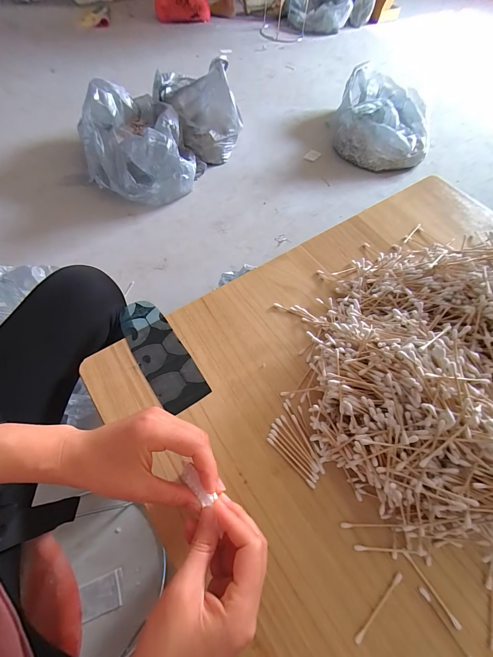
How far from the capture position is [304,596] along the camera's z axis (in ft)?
0.91

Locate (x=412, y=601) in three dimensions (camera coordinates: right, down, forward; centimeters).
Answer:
(15.9, 26.3, 27.8)

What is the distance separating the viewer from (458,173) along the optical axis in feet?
4.72

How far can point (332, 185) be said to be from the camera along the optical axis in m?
1.40

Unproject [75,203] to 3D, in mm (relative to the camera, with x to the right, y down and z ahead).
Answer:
(-743, -542, 1255)

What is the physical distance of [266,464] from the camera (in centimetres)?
32.9

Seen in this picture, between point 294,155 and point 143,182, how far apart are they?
766 millimetres

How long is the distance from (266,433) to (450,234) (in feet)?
1.61

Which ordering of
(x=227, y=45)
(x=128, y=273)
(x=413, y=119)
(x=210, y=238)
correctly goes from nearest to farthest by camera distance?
(x=128, y=273) → (x=210, y=238) → (x=413, y=119) → (x=227, y=45)

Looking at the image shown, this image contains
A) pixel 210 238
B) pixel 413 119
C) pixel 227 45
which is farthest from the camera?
pixel 227 45

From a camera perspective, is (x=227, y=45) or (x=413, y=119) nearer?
(x=413, y=119)

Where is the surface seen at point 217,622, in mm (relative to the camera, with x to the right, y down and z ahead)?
(-19, 191, 187)

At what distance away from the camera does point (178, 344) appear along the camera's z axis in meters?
0.39

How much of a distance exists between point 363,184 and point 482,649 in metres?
1.50

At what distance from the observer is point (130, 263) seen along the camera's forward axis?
42.36 inches

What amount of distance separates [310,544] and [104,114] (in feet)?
5.22

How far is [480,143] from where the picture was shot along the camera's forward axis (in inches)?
61.52

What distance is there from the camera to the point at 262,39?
205.5 centimetres

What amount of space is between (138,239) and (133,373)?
90.9cm

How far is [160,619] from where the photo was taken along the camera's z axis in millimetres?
190

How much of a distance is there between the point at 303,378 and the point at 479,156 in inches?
74.37

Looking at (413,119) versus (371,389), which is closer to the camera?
(371,389)
